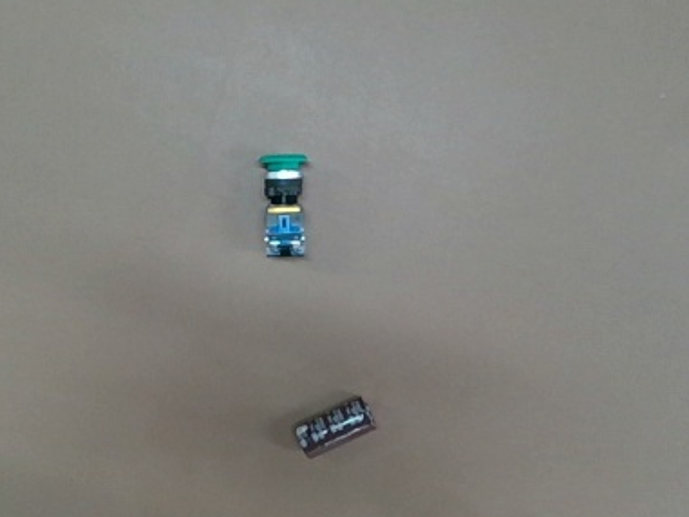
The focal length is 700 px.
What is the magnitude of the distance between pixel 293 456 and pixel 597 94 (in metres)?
0.38

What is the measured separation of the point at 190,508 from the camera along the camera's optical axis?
587 mm

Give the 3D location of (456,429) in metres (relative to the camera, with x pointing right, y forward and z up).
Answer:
(0.093, 0.593, -0.145)

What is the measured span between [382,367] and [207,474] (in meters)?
0.18

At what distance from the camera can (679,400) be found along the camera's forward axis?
60.0 centimetres

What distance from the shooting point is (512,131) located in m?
0.57

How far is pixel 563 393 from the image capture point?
0.59 m

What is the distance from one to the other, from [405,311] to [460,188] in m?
0.11

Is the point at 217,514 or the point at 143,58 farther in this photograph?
the point at 217,514

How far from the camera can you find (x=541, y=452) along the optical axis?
598 mm

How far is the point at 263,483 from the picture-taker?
58.8cm

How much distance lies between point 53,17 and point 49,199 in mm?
143

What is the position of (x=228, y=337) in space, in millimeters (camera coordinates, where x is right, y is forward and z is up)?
(-97, 575, -66)

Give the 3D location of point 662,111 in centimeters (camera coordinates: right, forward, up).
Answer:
(24.7, 57.7, 11.4)

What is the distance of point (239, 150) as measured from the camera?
562 mm

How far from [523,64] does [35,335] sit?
0.45 m

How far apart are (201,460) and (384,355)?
0.18 m

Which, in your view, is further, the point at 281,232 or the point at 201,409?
the point at 201,409

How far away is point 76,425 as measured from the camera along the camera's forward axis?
1.886 ft

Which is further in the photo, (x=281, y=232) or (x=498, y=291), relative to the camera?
(x=498, y=291)

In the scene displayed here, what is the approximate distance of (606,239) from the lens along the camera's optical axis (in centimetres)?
58.4
